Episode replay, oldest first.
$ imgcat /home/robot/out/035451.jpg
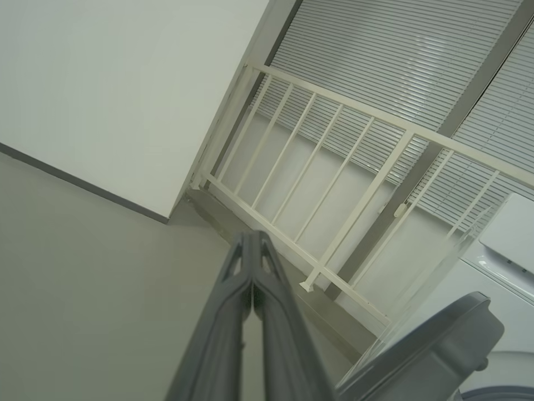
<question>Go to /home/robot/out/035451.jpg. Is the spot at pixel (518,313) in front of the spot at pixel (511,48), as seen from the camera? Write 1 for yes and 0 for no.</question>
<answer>1</answer>
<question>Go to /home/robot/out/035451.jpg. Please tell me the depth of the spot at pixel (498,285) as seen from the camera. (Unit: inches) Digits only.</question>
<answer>17.2</answer>
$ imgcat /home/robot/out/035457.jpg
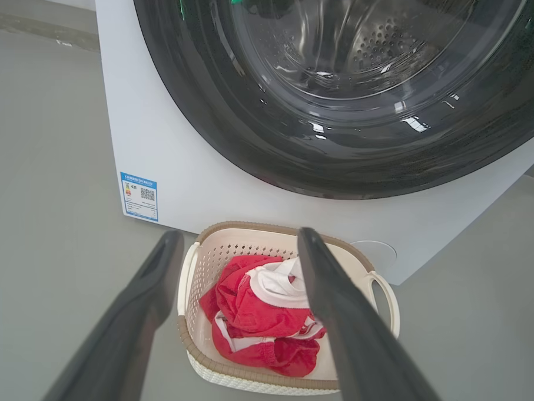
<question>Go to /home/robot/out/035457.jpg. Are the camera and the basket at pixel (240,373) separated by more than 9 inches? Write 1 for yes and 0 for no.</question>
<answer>1</answer>
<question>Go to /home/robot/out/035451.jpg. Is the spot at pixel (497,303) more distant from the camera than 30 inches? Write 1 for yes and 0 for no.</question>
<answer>0</answer>
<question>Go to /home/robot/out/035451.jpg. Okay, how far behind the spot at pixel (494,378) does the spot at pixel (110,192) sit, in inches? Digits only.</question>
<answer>34.7</answer>
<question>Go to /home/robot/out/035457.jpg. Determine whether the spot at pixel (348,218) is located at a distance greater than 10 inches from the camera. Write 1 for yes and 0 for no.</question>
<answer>1</answer>
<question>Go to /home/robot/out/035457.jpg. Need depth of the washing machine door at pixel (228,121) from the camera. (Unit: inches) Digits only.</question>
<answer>14.0</answer>
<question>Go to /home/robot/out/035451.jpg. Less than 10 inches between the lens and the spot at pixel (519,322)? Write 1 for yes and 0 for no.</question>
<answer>0</answer>
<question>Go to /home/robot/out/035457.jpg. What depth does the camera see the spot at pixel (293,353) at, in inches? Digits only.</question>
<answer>16.8</answer>
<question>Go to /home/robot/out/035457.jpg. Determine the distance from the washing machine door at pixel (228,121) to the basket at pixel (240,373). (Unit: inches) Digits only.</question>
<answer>11.6</answer>
